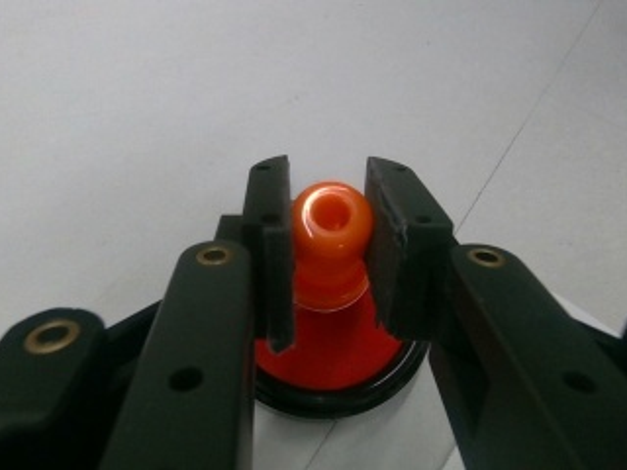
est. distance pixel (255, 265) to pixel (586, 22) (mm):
258
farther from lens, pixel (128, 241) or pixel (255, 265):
pixel (128, 241)
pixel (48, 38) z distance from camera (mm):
188
